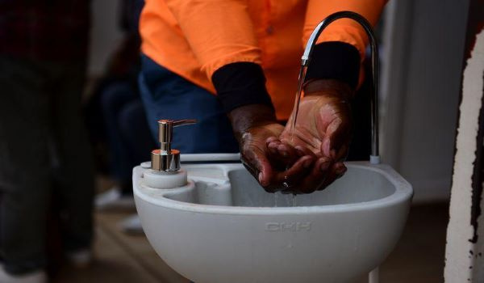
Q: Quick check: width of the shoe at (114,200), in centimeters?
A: 8.8 centimeters.
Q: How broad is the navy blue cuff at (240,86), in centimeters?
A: 9.3 centimeters.
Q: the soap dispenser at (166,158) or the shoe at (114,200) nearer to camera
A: The soap dispenser.
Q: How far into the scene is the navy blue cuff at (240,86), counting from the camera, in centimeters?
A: 145.6 centimeters.
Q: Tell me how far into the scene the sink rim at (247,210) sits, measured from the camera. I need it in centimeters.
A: 127.2 centimeters.
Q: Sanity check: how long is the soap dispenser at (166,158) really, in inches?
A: 4.1 inches.
